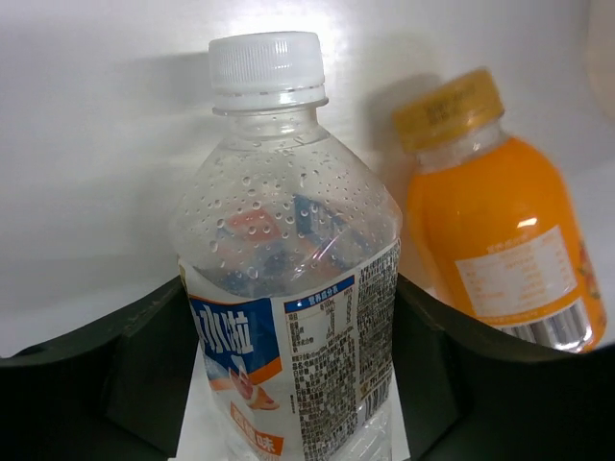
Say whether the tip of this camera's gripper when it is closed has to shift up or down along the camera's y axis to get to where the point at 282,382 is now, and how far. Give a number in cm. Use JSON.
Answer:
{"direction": "down", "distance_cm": 2.3}

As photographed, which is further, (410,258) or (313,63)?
(410,258)

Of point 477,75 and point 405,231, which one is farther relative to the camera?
point 405,231

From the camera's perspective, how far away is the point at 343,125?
15.8 centimetres

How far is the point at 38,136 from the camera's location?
0.412ft

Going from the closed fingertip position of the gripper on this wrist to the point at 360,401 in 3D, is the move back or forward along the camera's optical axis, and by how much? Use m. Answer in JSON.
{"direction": "back", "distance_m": 0.029}

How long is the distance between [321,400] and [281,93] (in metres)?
0.09

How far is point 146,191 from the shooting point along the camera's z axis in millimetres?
142

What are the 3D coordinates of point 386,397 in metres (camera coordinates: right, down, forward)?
(0.028, 0.061, 0.138)

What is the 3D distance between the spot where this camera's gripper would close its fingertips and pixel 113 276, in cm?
7.2

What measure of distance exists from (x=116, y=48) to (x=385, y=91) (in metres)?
0.10

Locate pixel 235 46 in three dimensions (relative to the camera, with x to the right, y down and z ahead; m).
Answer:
(-0.019, -0.046, 0.094)

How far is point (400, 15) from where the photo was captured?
0.490 ft

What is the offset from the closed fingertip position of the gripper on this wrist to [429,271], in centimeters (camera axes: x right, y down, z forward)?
(5.8, -0.1, 1.5)

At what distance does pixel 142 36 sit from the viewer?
0.12 m

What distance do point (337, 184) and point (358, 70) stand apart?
71mm

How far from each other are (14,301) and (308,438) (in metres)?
0.12

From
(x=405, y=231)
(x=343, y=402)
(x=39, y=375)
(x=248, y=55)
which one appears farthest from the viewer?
(x=405, y=231)

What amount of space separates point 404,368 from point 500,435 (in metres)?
0.06

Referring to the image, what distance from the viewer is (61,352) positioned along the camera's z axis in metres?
0.07

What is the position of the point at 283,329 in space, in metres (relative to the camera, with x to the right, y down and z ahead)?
(-0.007, 0.025, 0.095)

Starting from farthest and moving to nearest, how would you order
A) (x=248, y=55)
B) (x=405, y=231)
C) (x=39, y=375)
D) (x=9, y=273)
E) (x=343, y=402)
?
(x=405, y=231), (x=9, y=273), (x=343, y=402), (x=248, y=55), (x=39, y=375)

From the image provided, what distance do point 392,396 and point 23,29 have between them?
24.2cm

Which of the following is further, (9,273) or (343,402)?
(9,273)

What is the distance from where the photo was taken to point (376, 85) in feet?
0.51

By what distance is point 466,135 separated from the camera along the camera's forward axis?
0.445 feet

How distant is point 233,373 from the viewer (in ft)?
0.34
